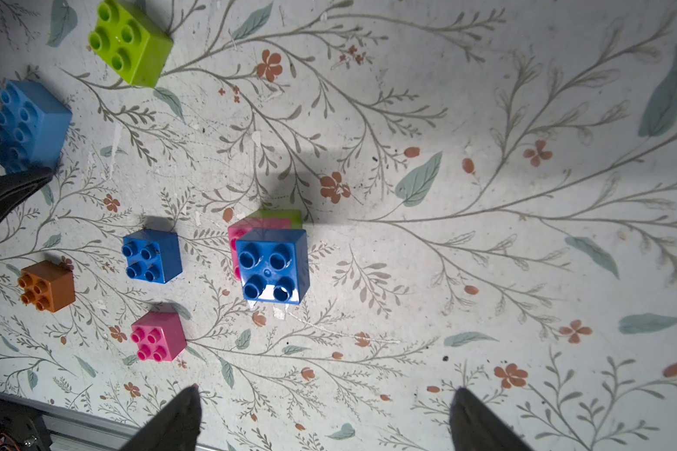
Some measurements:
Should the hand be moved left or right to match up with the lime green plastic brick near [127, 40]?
left

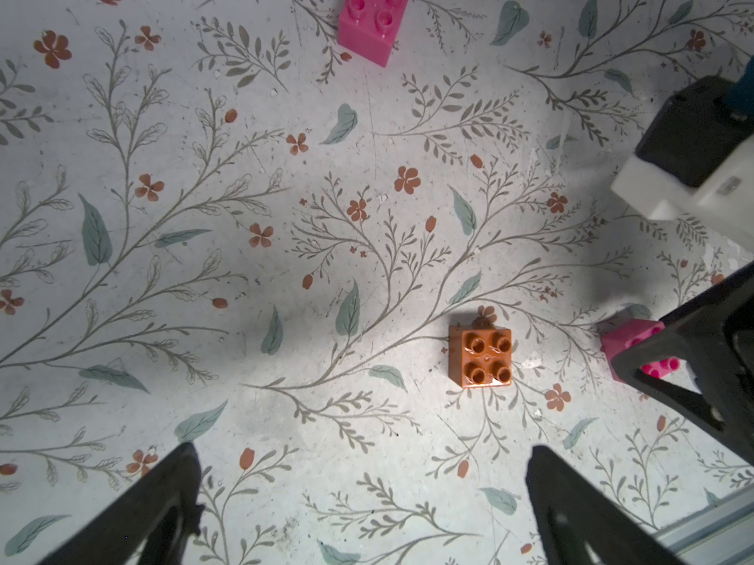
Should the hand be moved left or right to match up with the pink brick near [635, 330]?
right

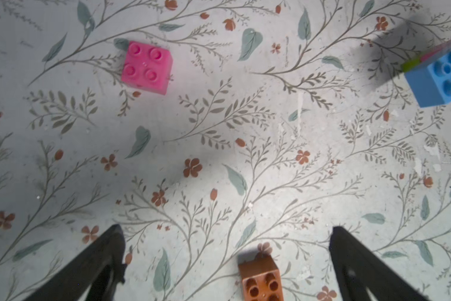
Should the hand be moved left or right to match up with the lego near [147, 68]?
left

